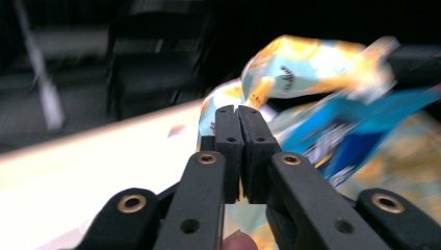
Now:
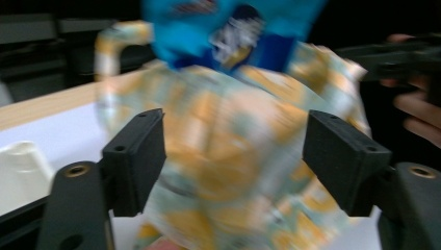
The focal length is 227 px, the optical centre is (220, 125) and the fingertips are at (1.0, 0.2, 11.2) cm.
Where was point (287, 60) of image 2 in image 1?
[371, 151]
